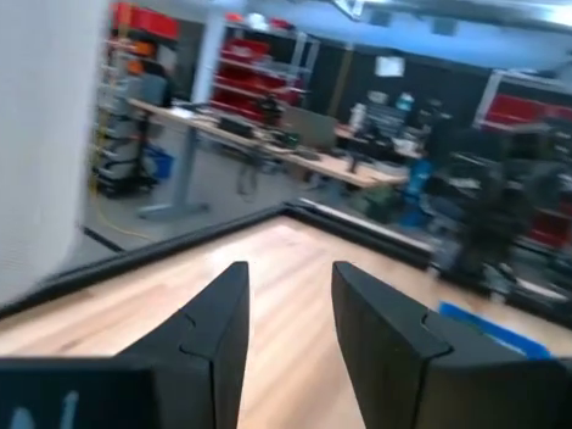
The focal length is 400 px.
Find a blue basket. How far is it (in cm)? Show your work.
Location: (163, 160)
Endpoints: (156, 147), (167, 178)
Span in the image = sqrt((167 - 156)^2 + (178 - 147)^2) = 33 px
Actual span ≈ 30.4 cm
Depth = focal length * actual span / span in the image = 400 * 30.4 / 33 = 368.5 cm
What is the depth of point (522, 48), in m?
4.20
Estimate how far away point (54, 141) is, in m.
0.15
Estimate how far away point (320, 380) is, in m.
0.38
